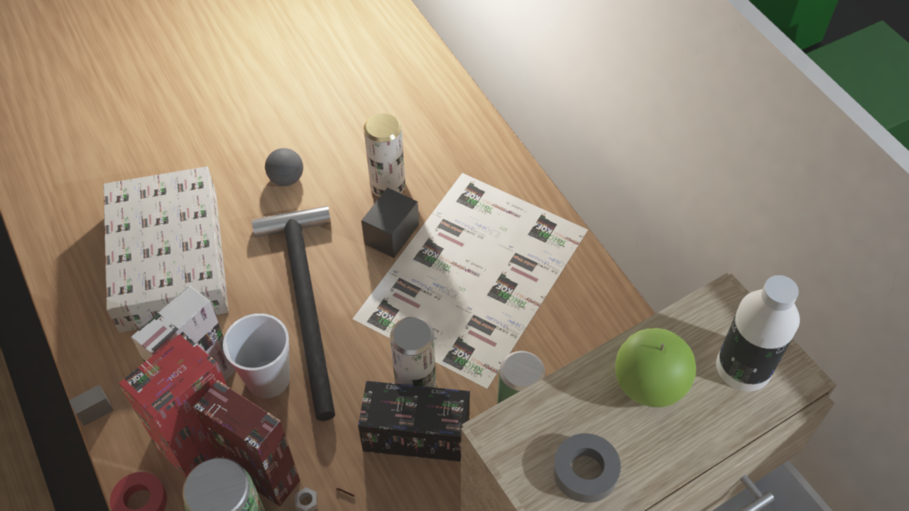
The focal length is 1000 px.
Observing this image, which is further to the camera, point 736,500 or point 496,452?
point 736,500

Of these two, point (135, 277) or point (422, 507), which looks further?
point (135, 277)

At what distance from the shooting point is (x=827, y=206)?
3.533 ft

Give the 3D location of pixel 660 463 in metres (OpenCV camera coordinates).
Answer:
(0.197, 0.200, 0.963)

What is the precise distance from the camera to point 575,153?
5.209 ft

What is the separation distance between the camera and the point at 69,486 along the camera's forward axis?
6.713 feet

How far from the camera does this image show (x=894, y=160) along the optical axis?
37.73 inches

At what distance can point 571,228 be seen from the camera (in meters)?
1.453

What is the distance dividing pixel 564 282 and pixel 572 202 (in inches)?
12.07

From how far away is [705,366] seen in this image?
1.023 metres

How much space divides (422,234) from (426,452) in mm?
345

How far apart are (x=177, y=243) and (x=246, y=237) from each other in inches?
4.38

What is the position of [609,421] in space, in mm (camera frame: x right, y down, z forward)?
(153, 164, 988)

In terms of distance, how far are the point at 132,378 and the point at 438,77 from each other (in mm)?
744

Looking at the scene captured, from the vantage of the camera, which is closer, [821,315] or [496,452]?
[496,452]

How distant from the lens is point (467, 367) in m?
1.323

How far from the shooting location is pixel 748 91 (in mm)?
1120

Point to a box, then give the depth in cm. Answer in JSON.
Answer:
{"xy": [413, 420], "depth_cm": 119.8}
